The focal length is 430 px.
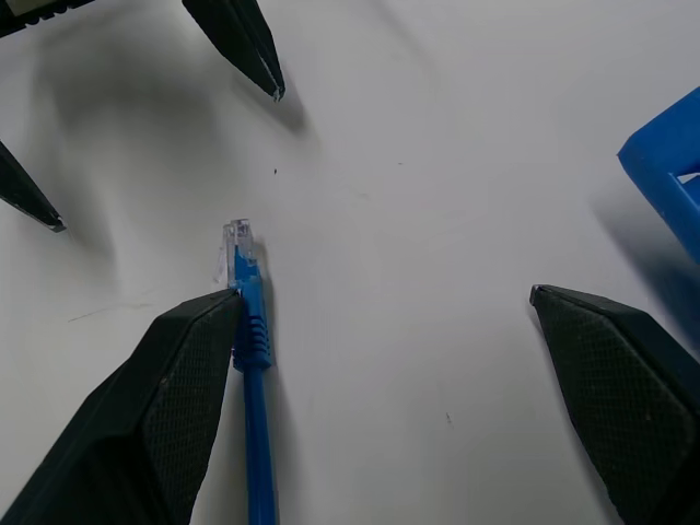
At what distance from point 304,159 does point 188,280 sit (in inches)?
2.17

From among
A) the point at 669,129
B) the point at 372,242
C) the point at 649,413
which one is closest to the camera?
the point at 649,413

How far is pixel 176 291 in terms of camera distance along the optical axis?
0.119 m

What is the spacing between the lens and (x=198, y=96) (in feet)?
0.538

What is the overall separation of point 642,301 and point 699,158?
0.039 m

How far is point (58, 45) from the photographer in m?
0.189

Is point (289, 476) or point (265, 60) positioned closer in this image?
point (289, 476)

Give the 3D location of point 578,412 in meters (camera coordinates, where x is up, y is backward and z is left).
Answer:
(-0.029, -0.081, -0.044)

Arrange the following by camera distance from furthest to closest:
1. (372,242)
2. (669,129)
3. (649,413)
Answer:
1. (372,242)
2. (669,129)
3. (649,413)

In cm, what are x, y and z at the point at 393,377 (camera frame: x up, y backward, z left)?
(-2.8, -10.4, -1.1)

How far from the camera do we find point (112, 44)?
0.610 feet

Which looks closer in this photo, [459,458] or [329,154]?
[459,458]

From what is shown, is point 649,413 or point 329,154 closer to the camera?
point 649,413

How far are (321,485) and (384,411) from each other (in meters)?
0.021

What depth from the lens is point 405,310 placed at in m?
0.112

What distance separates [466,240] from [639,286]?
0.046 m

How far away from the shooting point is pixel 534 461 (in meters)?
0.092

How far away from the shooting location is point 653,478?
0.061 meters

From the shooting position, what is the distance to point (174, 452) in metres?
0.063

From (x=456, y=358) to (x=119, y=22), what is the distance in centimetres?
20.7

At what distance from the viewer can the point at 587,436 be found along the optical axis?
0.254 feet

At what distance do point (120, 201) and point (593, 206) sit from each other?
0.484 ft

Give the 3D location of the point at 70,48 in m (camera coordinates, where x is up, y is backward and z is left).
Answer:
(0.094, -0.187, 0.122)
